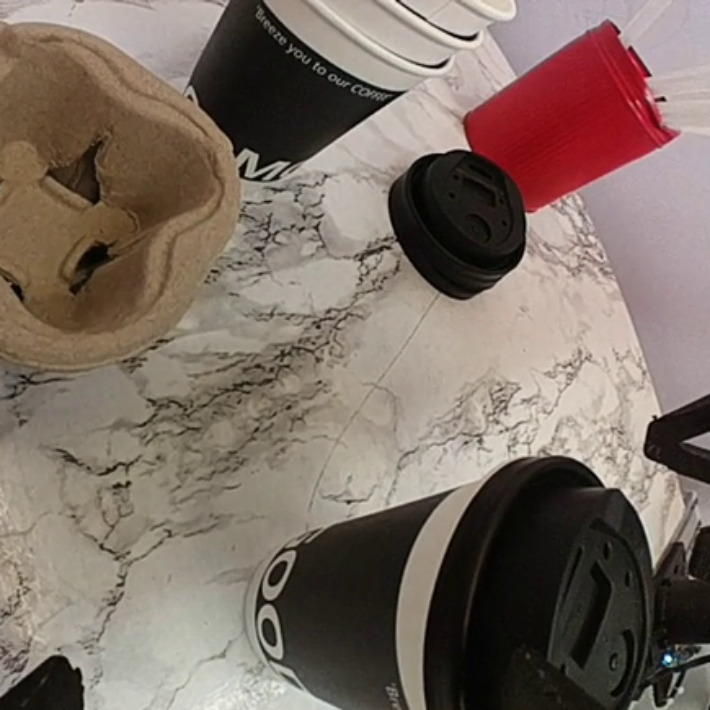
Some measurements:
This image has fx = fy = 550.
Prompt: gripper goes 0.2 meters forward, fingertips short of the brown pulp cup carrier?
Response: no

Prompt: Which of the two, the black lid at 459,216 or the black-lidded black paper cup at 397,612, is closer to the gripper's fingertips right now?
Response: the black-lidded black paper cup

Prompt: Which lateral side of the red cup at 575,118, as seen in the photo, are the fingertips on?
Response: left

